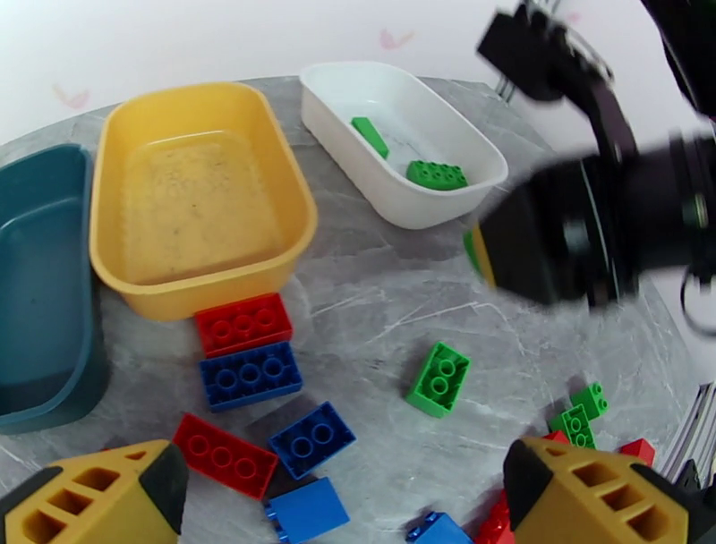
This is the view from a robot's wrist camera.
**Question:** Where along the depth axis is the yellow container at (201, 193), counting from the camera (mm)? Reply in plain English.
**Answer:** Measured from the camera, the yellow container at (201, 193) is 327mm away.

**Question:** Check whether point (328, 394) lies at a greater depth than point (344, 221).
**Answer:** no

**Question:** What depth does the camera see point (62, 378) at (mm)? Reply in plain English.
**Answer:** From the viewpoint of this photo, point (62, 378) is 208mm away.

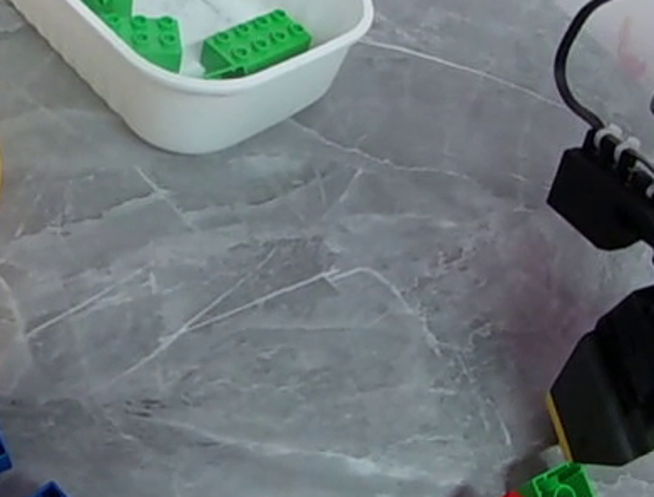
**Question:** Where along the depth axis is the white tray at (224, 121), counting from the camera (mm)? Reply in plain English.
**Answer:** Measured from the camera, the white tray at (224, 121) is 343mm away.

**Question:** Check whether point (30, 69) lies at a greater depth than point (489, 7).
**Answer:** no

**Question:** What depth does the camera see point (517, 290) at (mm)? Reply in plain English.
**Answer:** From the viewpoint of this photo, point (517, 290) is 385mm away.

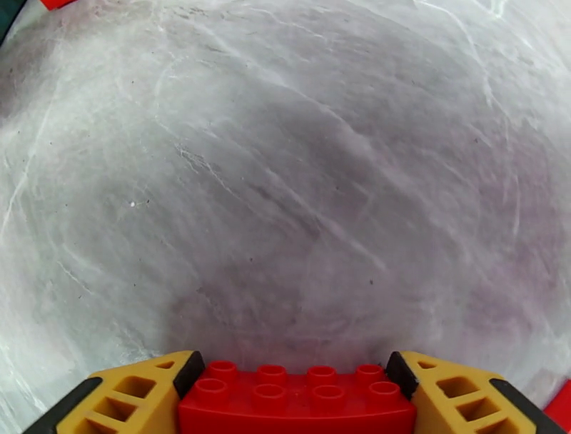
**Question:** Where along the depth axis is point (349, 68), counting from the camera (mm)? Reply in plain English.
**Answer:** Measured from the camera, point (349, 68) is 107mm away.

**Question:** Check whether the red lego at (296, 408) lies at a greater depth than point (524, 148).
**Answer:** no

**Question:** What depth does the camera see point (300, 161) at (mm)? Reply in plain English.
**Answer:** From the viewpoint of this photo, point (300, 161) is 102mm away.

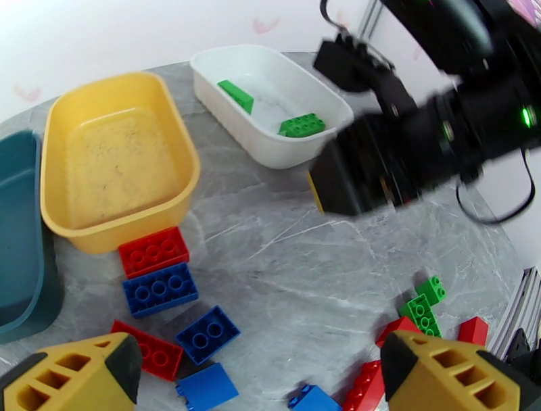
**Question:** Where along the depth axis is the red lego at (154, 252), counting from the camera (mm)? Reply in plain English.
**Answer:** Measured from the camera, the red lego at (154, 252) is 253mm away.

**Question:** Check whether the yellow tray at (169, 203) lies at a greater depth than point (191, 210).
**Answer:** no

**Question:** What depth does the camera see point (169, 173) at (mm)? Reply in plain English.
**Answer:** From the viewpoint of this photo, point (169, 173) is 321mm away.

